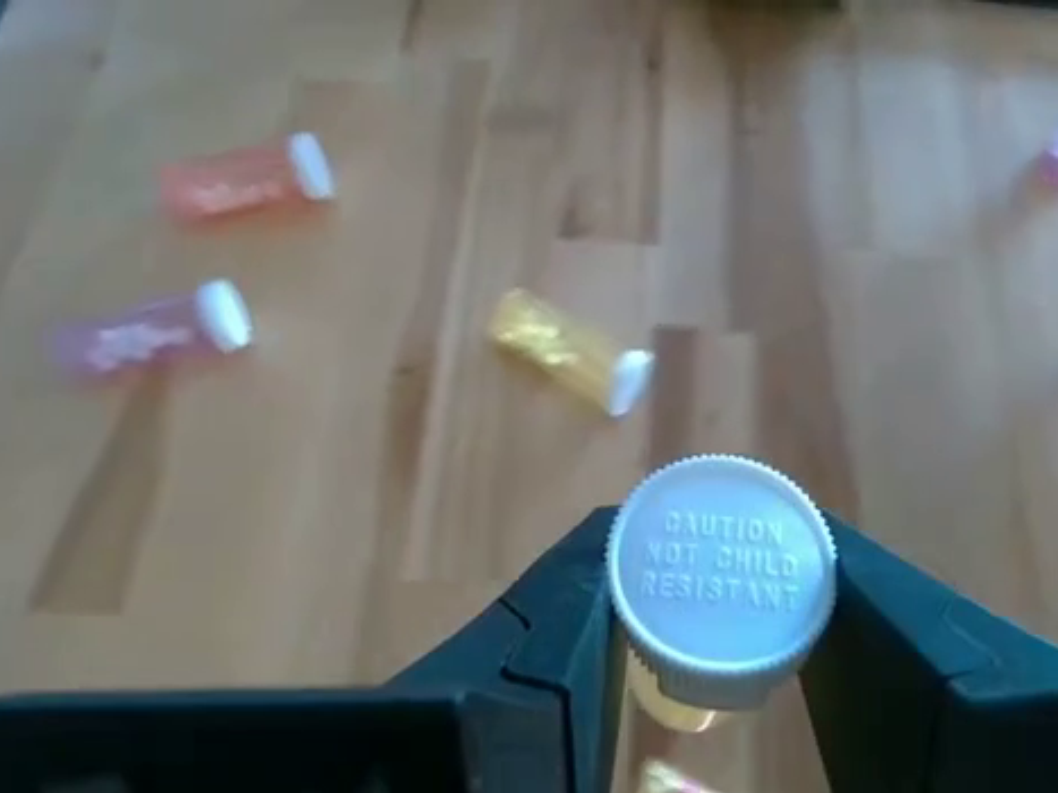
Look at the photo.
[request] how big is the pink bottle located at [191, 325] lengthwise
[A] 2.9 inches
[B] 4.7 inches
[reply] A
